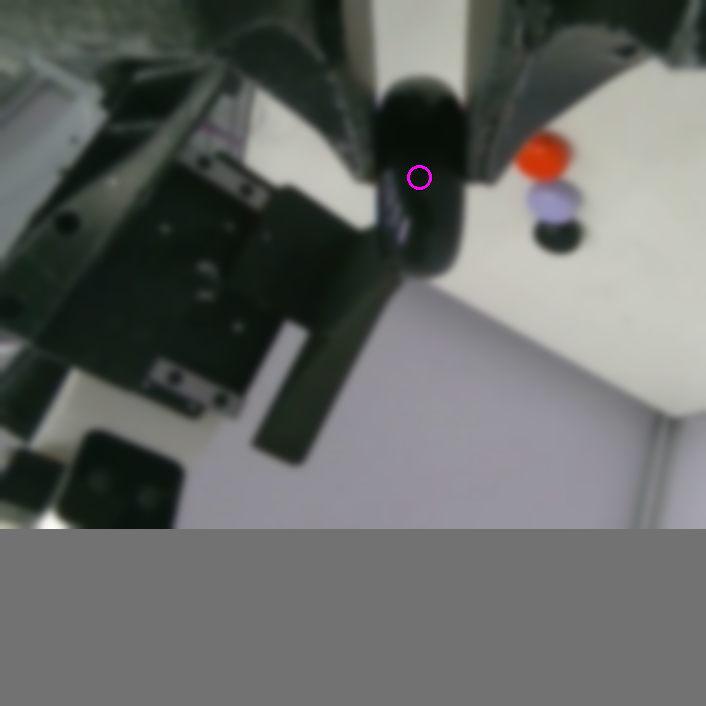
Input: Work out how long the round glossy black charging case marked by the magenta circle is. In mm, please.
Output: 47 millimeters
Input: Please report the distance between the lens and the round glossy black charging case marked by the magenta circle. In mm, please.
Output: 130 millimeters
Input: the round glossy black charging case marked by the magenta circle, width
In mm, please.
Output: 20 millimeters
